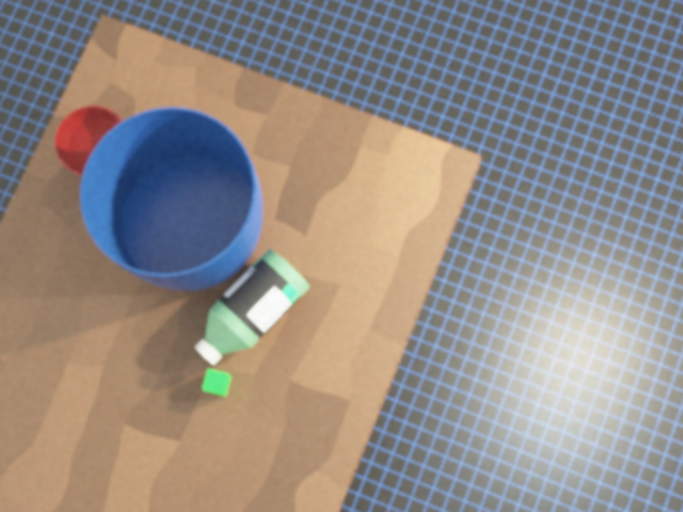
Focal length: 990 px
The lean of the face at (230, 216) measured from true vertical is 90 deg.
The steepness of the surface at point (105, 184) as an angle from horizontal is 86 deg.
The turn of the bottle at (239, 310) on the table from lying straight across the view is 46 deg.
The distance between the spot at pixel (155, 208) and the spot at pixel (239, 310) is 0.190 m.
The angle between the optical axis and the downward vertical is 15 deg.
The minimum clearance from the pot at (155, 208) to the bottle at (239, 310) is 0.011 m.
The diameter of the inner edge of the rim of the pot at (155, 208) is 0.188 m.
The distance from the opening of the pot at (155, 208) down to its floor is 0.121 m.
